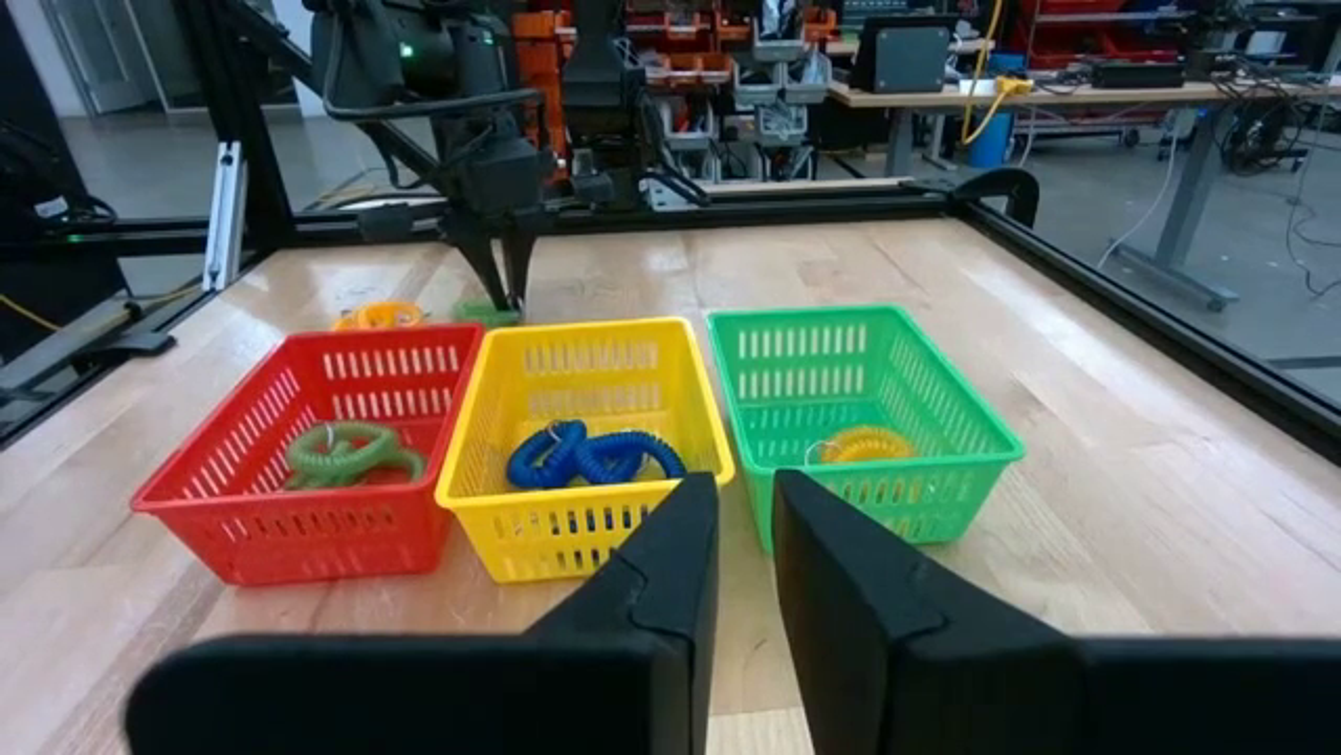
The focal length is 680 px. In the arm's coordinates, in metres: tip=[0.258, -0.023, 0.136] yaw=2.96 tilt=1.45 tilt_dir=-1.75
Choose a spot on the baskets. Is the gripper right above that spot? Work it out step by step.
Baskets: pixel (598, 365)
Spot straight below the gripper: below the image
Gap right in the image ≈ -0.057 m
Gap up in the image ≈ 0.251 m
Image right, in the arm's axes = (cos(yaw), sin(yaw)) = (cos(2.96), sin(2.96)) = (-0.984, 0.181)
Image up, in the arm's axes = (-sin(yaw), cos(yaw)) = (-0.181, -0.984)
Move = gap right × image right + gap up × image up = -0.057 × (-0.984, 0.181) + 0.251 × (-0.181, -0.984) = (0.011, -0.257) m
Goal = tip + move = (0.258, -0.023) + (0.011, -0.257) = (0.269, -0.280) m
Length of the move = √(0.011² + (-0.257)²) = 0.257 m
Lined up (within 0.02 m)? 0.257 ≥ 0.02, so no
